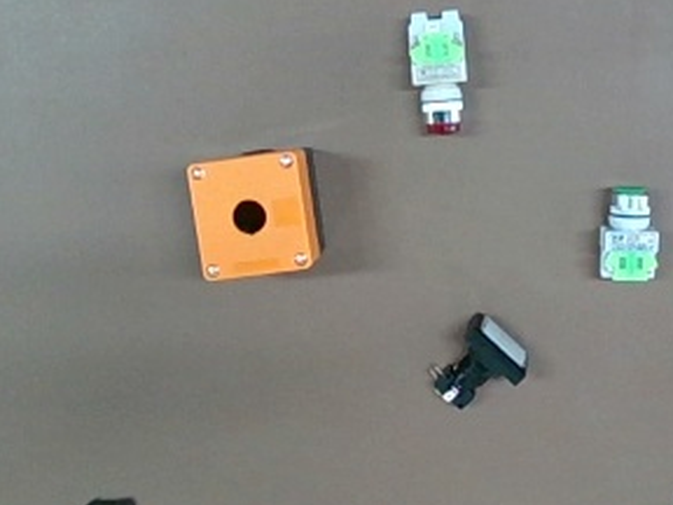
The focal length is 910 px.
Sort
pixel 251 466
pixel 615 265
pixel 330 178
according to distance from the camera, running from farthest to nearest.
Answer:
pixel 251 466, pixel 330 178, pixel 615 265

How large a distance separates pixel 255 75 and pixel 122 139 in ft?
0.345

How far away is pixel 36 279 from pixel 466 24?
35.8cm

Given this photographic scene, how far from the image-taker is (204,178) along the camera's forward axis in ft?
1.965

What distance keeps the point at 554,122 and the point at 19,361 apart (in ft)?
1.390

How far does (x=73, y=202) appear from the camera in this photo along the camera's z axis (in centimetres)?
67.8

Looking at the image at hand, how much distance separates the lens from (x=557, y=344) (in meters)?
0.648

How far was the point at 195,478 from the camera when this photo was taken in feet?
2.307

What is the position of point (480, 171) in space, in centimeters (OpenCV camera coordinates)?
(10.2, -5.7, 63.4)

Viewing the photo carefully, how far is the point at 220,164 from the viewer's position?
59.6 cm

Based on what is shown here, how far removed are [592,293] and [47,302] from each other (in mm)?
393

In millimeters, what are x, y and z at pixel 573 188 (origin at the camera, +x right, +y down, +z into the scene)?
(168, -45, 627)

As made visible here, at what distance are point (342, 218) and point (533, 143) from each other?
146mm

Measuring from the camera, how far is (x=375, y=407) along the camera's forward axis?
0.675 m

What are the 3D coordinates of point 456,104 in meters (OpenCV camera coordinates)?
(0.082, -0.101, 0.607)

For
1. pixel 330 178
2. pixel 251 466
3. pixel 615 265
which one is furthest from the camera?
pixel 251 466

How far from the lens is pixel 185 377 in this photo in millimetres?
690

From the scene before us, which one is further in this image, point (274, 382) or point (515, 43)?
point (274, 382)

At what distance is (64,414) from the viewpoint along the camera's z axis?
70.7 centimetres

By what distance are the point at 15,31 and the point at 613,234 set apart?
1.449 ft

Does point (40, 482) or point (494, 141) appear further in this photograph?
point (40, 482)

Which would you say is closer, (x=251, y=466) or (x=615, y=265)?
(x=615, y=265)

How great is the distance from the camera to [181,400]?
0.694 metres
